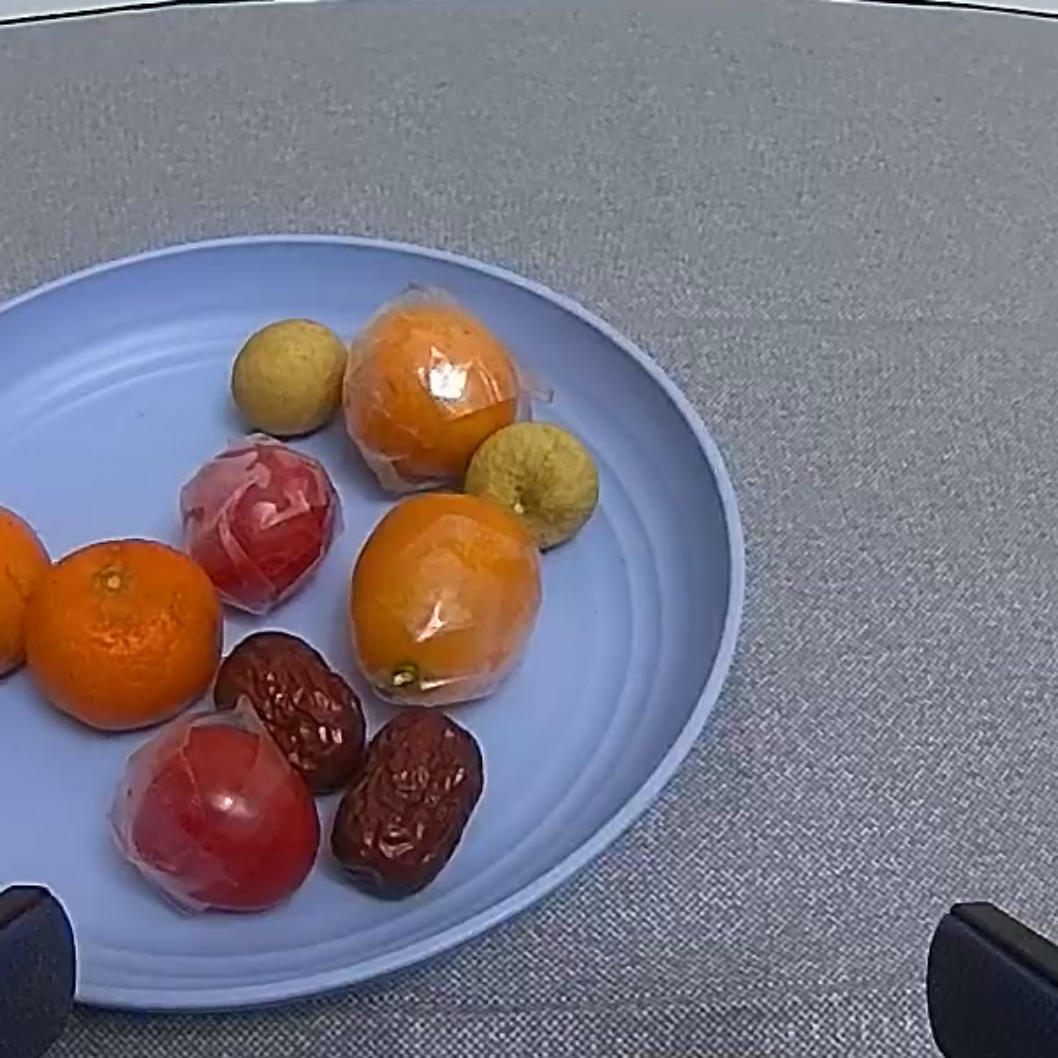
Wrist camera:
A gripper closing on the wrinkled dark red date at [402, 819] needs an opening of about 0.8 inches.
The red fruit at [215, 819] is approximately 1.2 inches in width.
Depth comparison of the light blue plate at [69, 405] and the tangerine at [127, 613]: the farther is the light blue plate.
